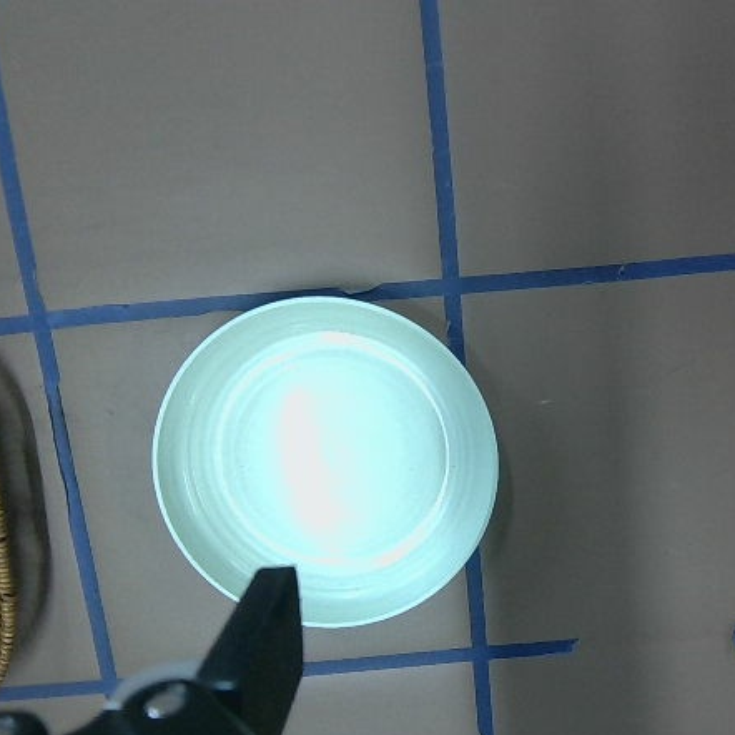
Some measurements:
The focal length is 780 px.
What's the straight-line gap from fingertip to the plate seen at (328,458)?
The plate lies roughly 32.5 cm from the fingertips.
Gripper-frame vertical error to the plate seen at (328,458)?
Move 6.2 cm down.
